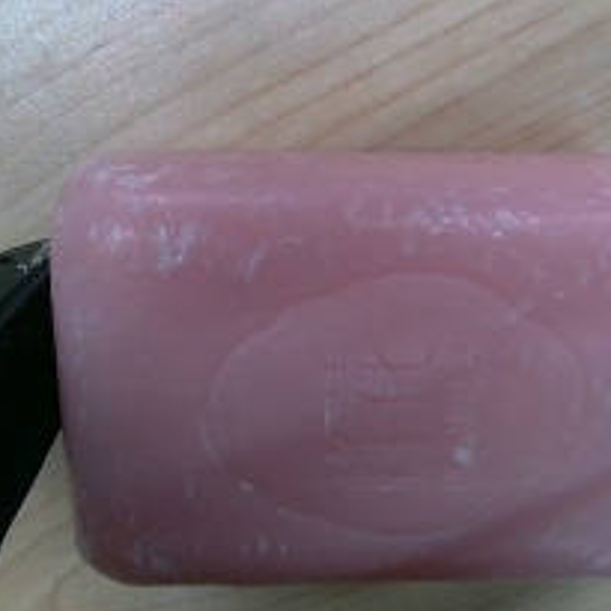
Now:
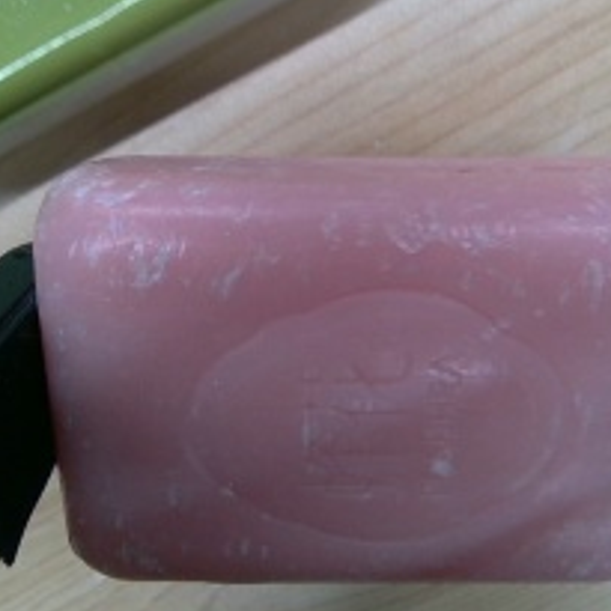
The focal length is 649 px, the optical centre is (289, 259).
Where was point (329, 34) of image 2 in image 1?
out of view
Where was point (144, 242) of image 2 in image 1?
moved
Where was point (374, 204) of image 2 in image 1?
moved
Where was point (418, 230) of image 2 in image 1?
moved
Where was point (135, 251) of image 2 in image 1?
moved
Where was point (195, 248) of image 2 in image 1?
moved
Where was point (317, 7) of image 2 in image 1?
out of view
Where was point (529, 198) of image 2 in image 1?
moved
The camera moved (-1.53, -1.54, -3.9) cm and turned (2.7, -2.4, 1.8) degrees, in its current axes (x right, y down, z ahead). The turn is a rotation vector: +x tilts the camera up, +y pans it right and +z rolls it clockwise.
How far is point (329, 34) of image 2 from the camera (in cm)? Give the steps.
Match in image 1: out of view, so can't triangulate
Estimated depth ≈ 12.5 cm
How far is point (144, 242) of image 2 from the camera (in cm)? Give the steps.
Match in image 1: it moved, so can't triangulate
Estimated depth ≈ 5.9 cm
